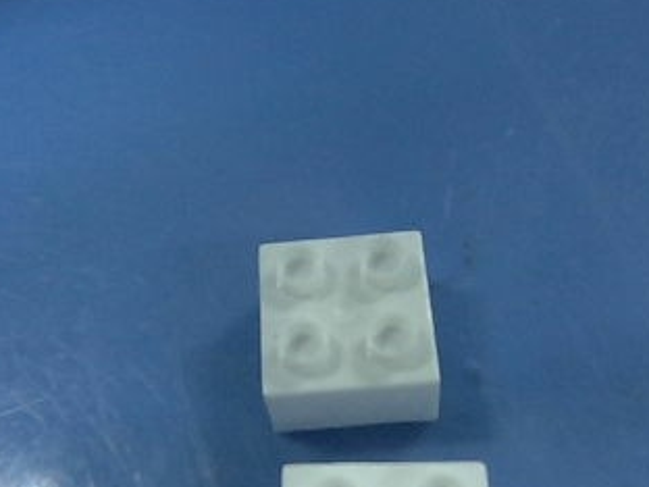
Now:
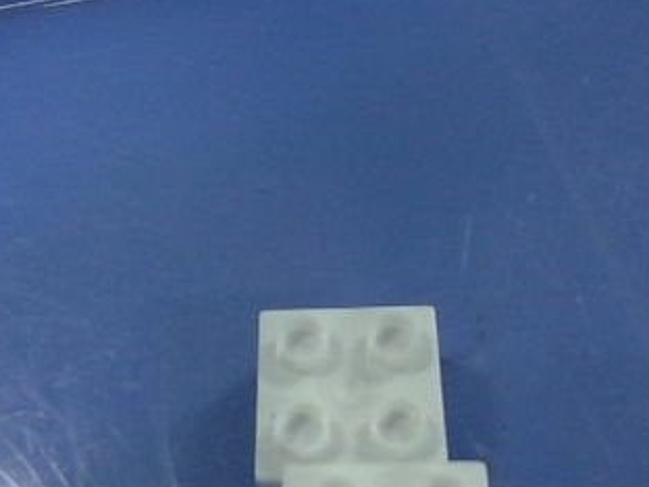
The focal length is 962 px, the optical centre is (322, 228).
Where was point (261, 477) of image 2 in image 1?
[268, 393]
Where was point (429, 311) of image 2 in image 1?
[416, 235]
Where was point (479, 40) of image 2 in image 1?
out of view
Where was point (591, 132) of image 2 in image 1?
[565, 69]
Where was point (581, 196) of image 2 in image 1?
[558, 128]
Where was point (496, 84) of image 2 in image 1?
[473, 30]
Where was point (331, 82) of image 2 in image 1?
[317, 37]
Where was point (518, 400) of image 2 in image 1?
[506, 317]
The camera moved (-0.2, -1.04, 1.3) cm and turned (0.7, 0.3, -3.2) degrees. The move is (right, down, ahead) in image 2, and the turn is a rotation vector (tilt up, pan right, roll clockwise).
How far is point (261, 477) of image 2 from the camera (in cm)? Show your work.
Same point in image 1: (268, 393)
Lens distortion: small
With the camera's turn undone = (268, 393) rotated by (-0.7, -0.3, 3.2) degrees = (253, 402)
Shift in y = 402 - 477 = -75 px
Pixels from centre = 402 - 228 = 174 px
Depth = (focal length * move down - pixels from centre * move ahead) / shift = (962 * (-1.04) - 174 * 1.3) / (-75) = (-1000.48 - 226.2) / (-75) = -1226.68 / (-75) = 16.4 cm
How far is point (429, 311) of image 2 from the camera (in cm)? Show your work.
Same point in image 1: (416, 235)
Lens distortion: small
With the camera's turn undone = (416, 235) rotated by (-0.7, -0.3, 3.2) degrees = (410, 252)
Shift in y = 252 - 311 = -59 px
Pixels from centre = 252 - 228 = 24 px
Depth = (focal length * move down - pixels from centre * move ahead) / shift = (962 * (-1.04) - 24 * 1.3) / (-59) = (-1000.48 - 31.2) / (-59) = -1031.68 / (-59) = 17.5 cm
